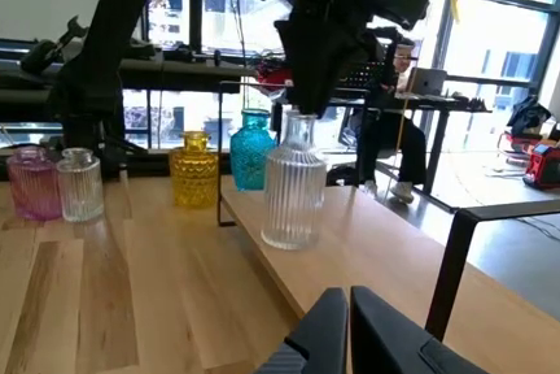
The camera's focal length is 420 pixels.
**If this photo were printed on thin paper and viewed through the back against a light, would the pink vase at 33,172 appear to the right or left of the blue vase at 252,142?
[A] right
[B] left**
A

**Suppose I flip the picture like a mirror. Where does the pink vase at 33,172 land relative to the blue vase at 252,142: right or left?
[A] left
[B] right**
B

